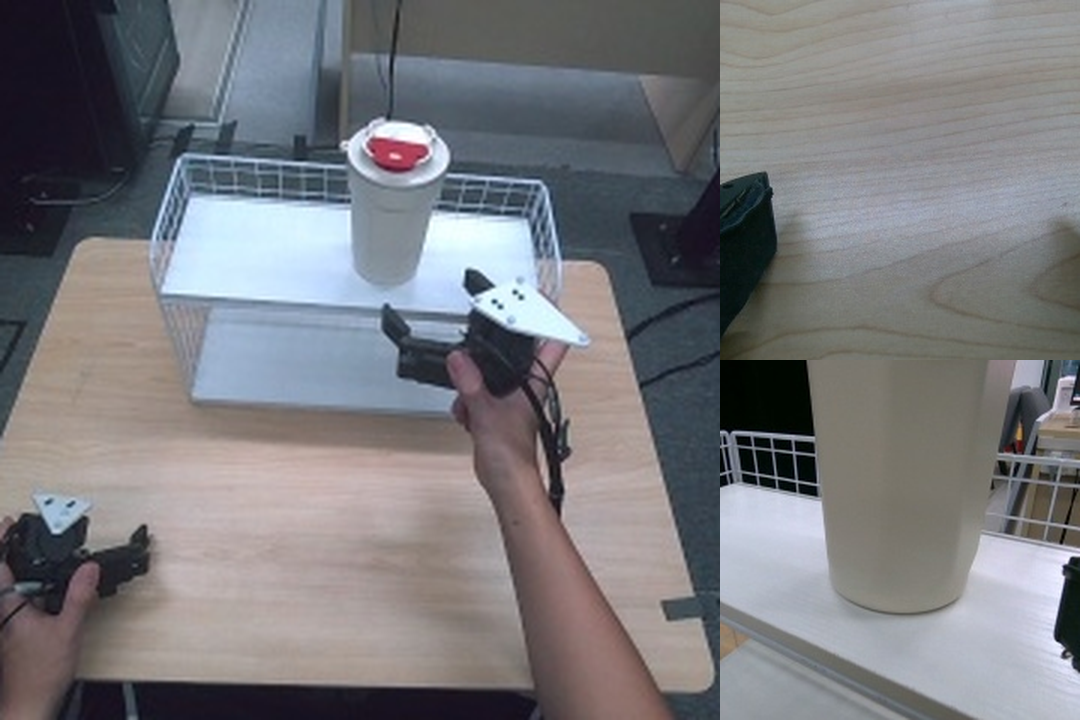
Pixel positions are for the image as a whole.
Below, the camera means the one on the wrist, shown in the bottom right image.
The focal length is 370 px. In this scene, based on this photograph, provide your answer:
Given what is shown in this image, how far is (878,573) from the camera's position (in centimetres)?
15.5

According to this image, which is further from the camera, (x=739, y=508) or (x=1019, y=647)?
(x=739, y=508)

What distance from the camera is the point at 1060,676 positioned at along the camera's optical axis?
0.451 ft

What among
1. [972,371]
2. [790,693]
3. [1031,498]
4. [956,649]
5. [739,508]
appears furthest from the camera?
[1031,498]

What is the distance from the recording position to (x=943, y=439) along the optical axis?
0.131 meters

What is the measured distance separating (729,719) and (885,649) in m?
0.259

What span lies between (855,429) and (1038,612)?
0.371 feet

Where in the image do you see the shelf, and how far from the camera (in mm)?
(764, 563), 203 mm

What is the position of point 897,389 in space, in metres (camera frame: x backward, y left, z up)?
(-0.123, 0.001, 0.049)

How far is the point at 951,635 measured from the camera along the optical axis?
0.155m

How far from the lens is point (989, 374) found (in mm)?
131

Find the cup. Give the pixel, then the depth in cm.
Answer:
(900, 469), 13.4 cm

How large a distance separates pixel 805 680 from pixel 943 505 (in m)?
0.293

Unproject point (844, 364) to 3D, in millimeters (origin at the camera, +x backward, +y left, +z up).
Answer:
(-123, 19, 59)

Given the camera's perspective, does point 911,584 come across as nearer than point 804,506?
Yes

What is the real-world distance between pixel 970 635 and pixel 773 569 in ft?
0.357

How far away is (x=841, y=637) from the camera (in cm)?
14.9

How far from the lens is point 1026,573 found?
206 millimetres

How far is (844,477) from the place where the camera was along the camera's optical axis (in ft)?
0.466
